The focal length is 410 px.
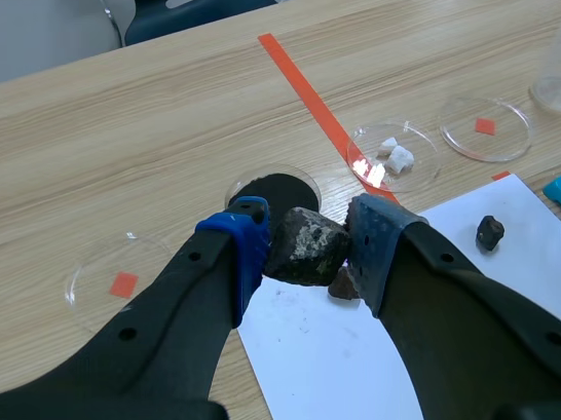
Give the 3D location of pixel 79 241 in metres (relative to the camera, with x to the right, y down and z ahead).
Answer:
(-0.184, 0.029, 0.365)

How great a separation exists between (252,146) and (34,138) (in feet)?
0.810

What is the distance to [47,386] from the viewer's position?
63 mm

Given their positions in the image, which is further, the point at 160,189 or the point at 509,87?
the point at 509,87

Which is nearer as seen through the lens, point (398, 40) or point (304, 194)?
point (304, 194)

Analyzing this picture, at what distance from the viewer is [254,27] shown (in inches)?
21.75

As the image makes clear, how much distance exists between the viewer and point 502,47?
0.509m

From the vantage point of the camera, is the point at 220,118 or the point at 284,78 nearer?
the point at 220,118

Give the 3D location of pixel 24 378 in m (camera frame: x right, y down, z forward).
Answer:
(-0.194, 0.127, 0.296)

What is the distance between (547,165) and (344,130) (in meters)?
0.201

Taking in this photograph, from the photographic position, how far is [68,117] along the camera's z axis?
46.4 cm

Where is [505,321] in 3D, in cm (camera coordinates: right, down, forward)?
(4.2, 2.1, 7.6)

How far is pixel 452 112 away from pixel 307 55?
18.9 cm

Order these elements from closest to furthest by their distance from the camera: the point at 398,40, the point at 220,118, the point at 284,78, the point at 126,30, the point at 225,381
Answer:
the point at 225,381 → the point at 220,118 → the point at 284,78 → the point at 398,40 → the point at 126,30

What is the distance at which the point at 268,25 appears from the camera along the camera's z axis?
0.554m

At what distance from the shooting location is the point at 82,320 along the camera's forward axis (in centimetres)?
32.1

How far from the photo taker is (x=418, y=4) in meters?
0.569

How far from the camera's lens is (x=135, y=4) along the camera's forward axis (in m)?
1.098

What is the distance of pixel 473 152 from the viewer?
41.1cm

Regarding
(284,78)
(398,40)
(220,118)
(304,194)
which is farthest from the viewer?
(398,40)

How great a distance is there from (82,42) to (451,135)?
0.994 metres

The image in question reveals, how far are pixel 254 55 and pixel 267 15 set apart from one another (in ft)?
0.303

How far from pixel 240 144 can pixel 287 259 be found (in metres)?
0.311
